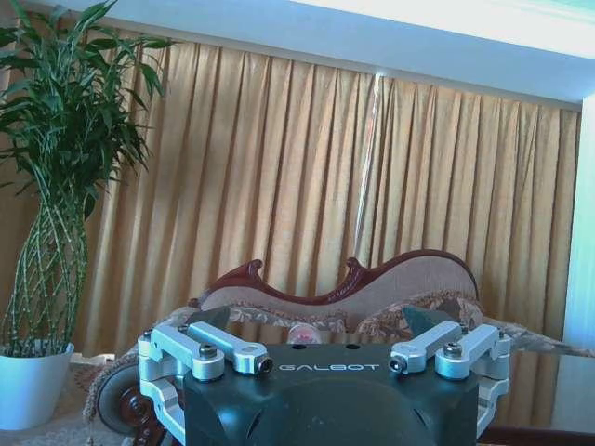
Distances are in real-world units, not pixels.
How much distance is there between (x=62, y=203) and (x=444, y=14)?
7.274 feet

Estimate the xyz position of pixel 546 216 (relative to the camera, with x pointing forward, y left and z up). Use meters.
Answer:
(2.877, -1.960, 0.085)

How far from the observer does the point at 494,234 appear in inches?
112.94

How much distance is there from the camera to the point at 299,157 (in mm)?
2664

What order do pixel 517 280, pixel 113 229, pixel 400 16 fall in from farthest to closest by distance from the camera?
pixel 517 280
pixel 113 229
pixel 400 16

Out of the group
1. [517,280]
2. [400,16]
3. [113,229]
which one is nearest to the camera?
[400,16]

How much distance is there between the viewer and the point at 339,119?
271.4cm

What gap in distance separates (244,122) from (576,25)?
2.07 metres

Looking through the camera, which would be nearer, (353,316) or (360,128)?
(353,316)

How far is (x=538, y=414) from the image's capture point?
1.887 ft

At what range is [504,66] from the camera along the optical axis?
2.26 m

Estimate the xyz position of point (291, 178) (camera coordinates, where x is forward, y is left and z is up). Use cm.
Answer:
(265.4, 5.3, 35.4)

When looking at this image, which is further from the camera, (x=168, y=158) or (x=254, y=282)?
(x=168, y=158)

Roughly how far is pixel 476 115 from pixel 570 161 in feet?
2.80

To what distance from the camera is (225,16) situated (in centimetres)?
210.3

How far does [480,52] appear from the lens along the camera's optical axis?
84.02 inches

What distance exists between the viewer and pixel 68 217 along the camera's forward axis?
6.047ft

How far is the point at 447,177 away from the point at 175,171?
204.0 cm

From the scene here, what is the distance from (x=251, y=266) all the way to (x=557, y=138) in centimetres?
266.9

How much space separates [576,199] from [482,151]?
722mm

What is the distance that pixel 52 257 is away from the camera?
1757 mm

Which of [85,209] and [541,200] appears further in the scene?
[541,200]

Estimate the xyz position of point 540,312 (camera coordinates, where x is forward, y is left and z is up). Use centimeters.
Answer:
(283.6, -188.8, -66.4)
